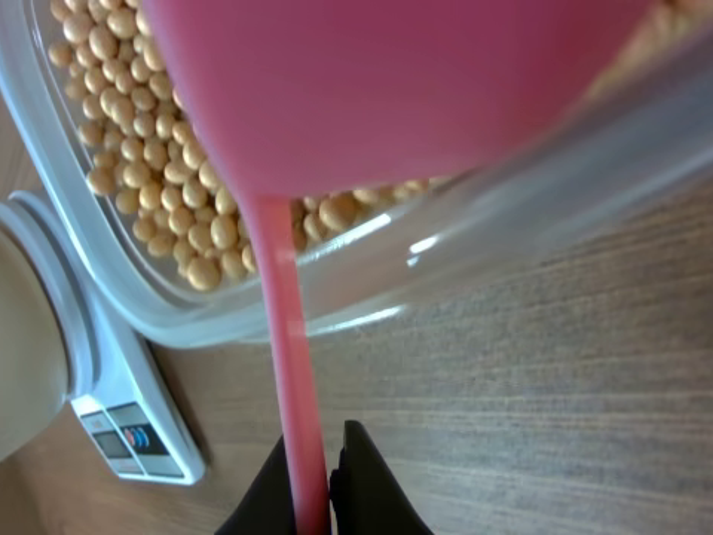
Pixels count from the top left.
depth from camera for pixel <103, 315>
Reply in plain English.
Roughly 27.2 cm.
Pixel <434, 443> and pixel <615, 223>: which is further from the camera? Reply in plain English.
My answer is pixel <434, 443>.
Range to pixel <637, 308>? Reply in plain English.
Estimated at 11.3 cm.
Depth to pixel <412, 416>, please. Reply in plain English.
The depth is 16.9 cm.
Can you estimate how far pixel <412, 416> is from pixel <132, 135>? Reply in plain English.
Around 12.5 cm.
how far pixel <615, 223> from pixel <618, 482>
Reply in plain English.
Roughly 6.9 cm.
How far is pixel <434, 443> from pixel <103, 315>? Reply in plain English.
Looks like 20.6 cm.
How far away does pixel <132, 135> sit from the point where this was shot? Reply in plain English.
It's about 11.6 cm away.
